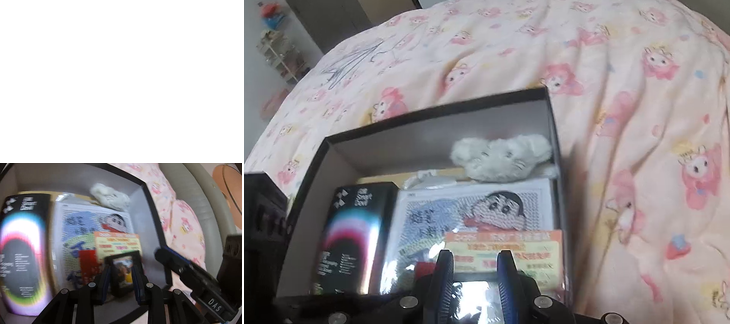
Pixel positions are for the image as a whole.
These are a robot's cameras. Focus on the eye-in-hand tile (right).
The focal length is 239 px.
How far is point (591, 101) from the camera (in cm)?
28.0
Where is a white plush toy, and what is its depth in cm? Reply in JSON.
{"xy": [503, 156], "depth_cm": 22.4}
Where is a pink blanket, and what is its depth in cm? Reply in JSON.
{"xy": [650, 124], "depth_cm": 23.1}
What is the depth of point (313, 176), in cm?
25.8
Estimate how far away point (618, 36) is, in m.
0.309
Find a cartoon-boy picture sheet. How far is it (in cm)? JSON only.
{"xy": [476, 208], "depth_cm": 22.6}
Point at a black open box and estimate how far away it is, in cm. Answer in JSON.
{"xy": [437, 112], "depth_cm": 23.2}
